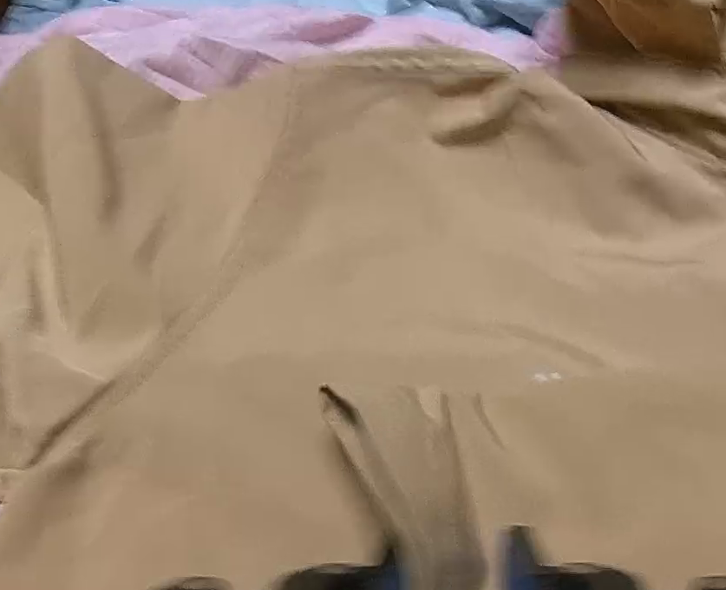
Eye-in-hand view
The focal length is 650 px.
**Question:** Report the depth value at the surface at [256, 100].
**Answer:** 28.6 centimetres

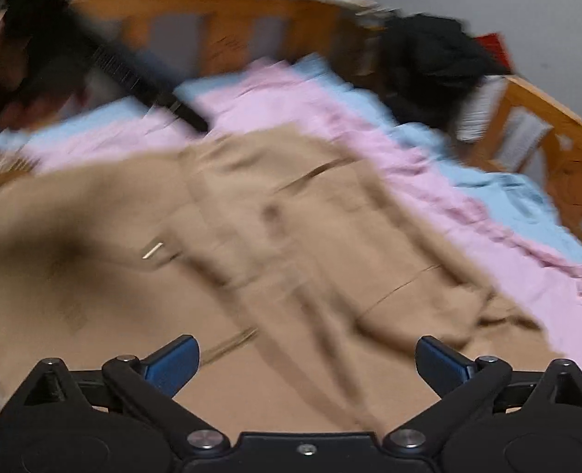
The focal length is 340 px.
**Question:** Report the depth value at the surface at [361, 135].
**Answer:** 63.2 centimetres

